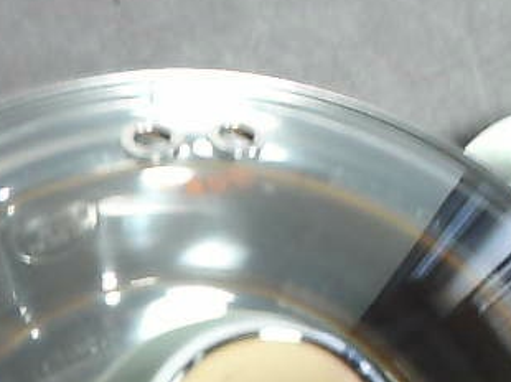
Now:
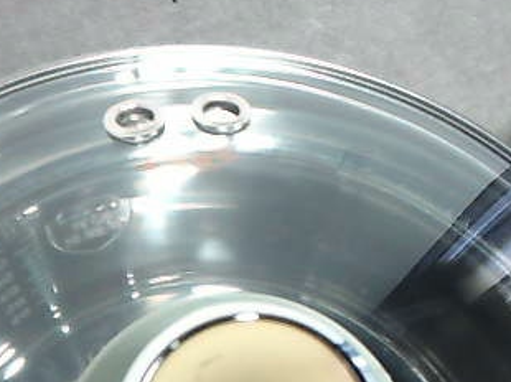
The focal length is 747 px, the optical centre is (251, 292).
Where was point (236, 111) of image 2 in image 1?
moved
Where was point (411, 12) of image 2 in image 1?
[353, 15]
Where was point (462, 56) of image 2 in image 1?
[405, 59]
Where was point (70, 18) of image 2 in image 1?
[9, 19]
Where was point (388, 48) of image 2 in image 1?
[333, 50]
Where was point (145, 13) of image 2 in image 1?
[88, 14]
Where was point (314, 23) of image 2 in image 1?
[259, 26]
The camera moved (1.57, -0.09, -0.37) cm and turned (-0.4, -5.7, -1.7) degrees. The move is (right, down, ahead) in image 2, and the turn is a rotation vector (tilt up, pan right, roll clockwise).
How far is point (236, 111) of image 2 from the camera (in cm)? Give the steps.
In image 1: it moved, so can't triangulate
Depth by eye ≈ 20.8 cm
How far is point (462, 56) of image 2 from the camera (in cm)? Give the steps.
In image 1: (405, 59)
Lens distortion: small
With the camera's turn undone = (405, 59) rotated by (0.4, 5.7, 1.7) degrees = (492, 53)
Shift in x = 492 - 462 = 30 px
Pixels from centre = 492 - 251 = 241 px
Depth = (focal length × move right - pixels from centre × move ahead) / shift = (747 × 1.57 - 241 × (-0.37)) / 30 = (1172.79 - (-89.17)) / 30 = 1261.96 / 30 = 42.1 cm
